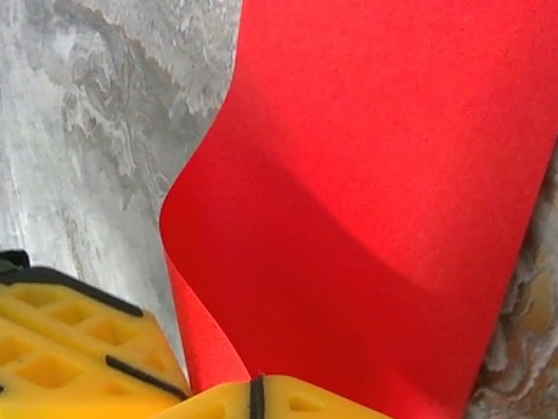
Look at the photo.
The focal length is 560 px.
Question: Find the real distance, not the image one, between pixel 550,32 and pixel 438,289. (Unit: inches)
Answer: Best guess: 1.8 in.

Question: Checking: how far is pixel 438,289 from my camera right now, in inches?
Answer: Around 4.1 in.

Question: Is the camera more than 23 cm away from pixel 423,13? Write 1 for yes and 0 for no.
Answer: 0

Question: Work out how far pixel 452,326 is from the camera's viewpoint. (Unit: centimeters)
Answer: 10.2 cm.

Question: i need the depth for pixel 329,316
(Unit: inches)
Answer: I'd estimate 5.1 in.

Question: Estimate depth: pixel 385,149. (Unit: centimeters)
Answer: It's roughly 11.2 cm from the lens.

